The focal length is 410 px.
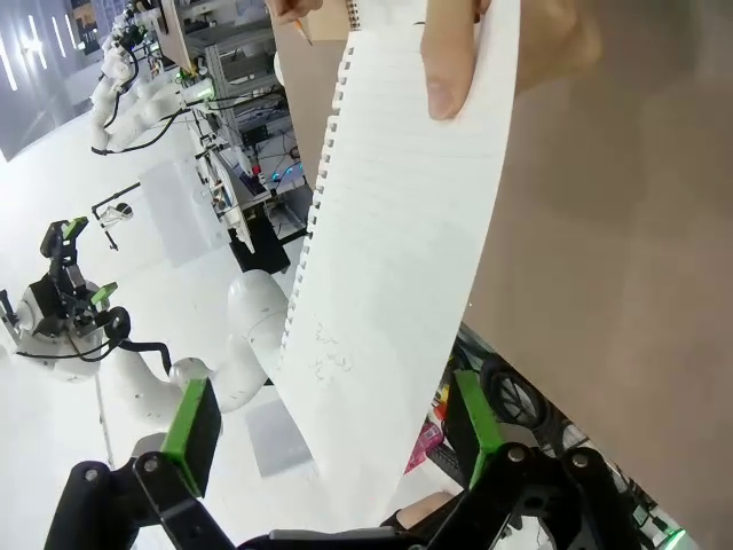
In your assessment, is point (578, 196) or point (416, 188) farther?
point (578, 196)

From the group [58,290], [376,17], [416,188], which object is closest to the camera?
[416,188]

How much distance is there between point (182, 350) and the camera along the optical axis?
2.976 m

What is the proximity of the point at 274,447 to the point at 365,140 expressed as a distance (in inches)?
39.24

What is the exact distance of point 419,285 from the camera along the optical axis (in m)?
0.159

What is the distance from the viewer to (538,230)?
35.3 centimetres

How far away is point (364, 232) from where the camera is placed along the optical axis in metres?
0.190

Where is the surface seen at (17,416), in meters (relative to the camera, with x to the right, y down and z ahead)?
(-3.271, 1.227, 2.747)

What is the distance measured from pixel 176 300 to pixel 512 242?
3.157 metres

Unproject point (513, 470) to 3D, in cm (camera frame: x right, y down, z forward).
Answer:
(3.6, 4.6, 9.2)

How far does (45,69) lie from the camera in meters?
3.274

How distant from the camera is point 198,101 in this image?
1.943 meters

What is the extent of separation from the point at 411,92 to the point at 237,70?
2.254 m

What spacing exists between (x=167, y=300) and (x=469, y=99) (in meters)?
3.333

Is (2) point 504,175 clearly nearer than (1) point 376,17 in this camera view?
Yes

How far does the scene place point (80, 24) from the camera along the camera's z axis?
332.7cm

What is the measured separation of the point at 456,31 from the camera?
0.445ft

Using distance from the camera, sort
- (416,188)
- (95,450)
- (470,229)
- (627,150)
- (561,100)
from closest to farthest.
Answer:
1. (470,229)
2. (416,188)
3. (627,150)
4. (561,100)
5. (95,450)

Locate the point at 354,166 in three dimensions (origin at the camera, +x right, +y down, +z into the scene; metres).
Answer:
(-0.007, -0.058, 0.199)

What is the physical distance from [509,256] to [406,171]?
0.885ft

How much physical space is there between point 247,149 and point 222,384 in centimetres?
192.3

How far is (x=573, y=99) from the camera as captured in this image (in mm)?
253

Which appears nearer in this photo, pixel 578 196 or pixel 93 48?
pixel 578 196
